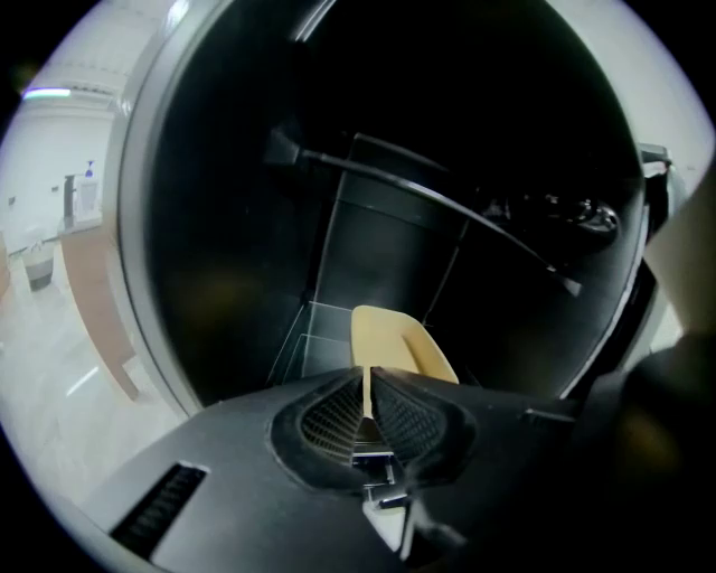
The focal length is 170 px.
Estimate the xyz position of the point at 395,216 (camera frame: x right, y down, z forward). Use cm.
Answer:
(7.0, -14.1, 32.5)

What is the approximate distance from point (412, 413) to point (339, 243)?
31.8 cm

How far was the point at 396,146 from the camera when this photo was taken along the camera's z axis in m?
0.269

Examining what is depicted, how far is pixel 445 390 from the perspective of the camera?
6.4 centimetres

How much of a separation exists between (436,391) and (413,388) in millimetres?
11

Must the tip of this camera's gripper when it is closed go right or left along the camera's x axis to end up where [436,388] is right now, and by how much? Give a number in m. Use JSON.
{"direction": "right", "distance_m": 0.027}

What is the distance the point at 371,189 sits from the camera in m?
0.303

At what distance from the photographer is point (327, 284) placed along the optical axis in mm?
372

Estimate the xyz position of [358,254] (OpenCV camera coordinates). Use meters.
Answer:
(-0.005, -0.066, 0.352)

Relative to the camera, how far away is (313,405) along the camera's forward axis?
62 millimetres

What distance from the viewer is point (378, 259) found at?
357 mm

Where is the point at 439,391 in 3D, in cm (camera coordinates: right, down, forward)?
(3.5, 4.7, 6.4)

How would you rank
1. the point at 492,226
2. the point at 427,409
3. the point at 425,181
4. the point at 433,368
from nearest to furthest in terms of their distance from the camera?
the point at 427,409 → the point at 492,226 → the point at 433,368 → the point at 425,181

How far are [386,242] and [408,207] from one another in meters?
0.085

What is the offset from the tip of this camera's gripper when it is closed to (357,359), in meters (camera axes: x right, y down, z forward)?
(-0.011, 0.016, 0.039)

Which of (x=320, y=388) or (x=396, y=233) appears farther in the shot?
(x=396, y=233)

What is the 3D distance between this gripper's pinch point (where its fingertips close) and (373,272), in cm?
27.2

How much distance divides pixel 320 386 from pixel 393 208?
1.084 feet

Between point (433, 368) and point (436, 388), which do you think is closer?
point (436, 388)

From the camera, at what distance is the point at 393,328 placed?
0.793ft

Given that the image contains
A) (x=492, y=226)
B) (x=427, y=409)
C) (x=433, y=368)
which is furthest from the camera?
(x=433, y=368)

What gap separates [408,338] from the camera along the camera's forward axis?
9.22 inches

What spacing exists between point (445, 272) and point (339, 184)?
30.2 centimetres

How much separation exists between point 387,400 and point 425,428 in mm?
28

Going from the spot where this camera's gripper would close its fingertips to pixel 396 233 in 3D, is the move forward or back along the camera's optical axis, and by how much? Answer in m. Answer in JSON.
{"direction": "forward", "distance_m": 0.228}

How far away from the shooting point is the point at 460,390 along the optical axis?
6.2 cm

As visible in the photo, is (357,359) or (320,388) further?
(357,359)
